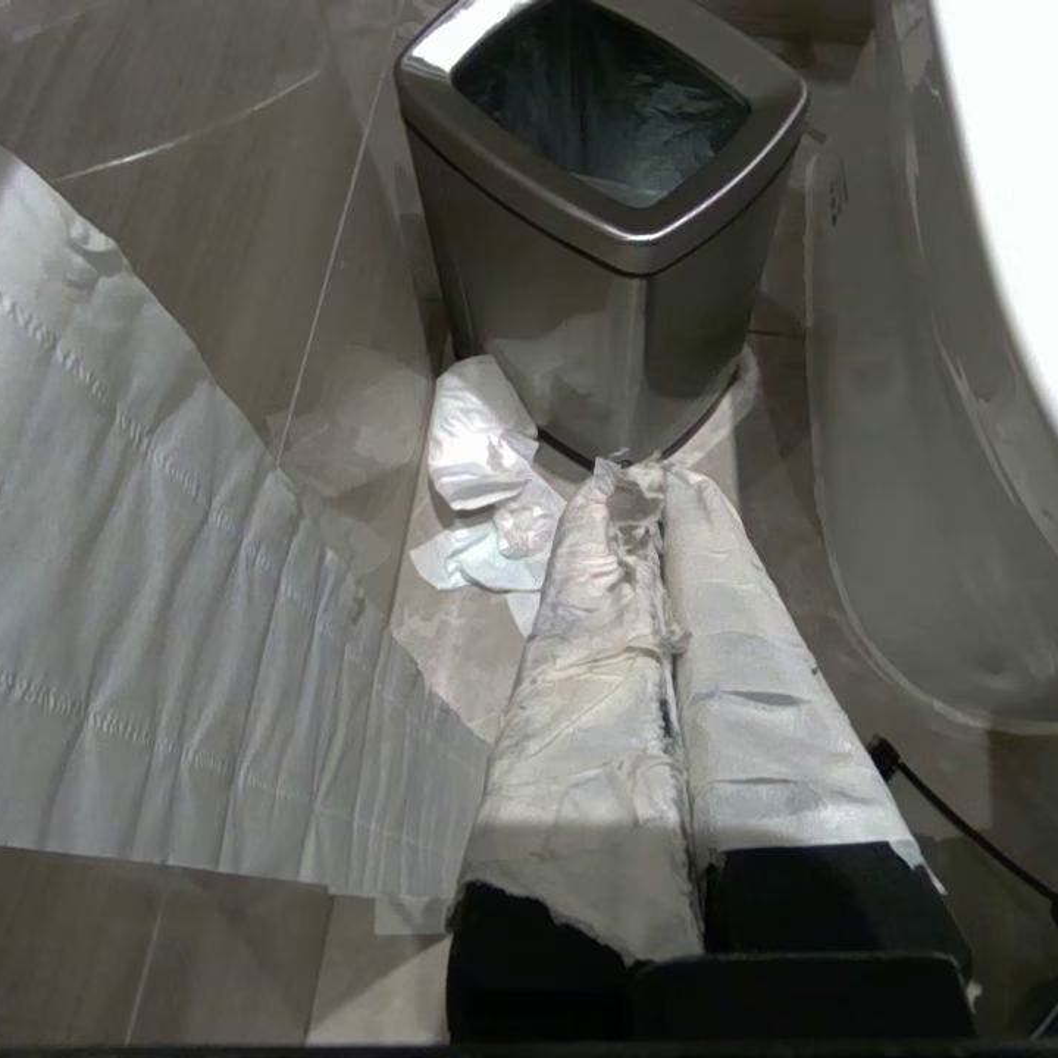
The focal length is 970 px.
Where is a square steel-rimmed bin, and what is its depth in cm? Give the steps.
Position in the image: (587, 296)
Opposite edges: (435, 235), (770, 235)
Size in the image = 770 - 435 = 335 px
True size ~ 21.4 cm
Distance from the camera = focal length * true size / size in the image = 970 * 21.4 / 335 = 62.0 cm
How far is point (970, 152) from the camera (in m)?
0.374
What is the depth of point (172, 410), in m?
0.187
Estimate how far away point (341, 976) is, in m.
0.649
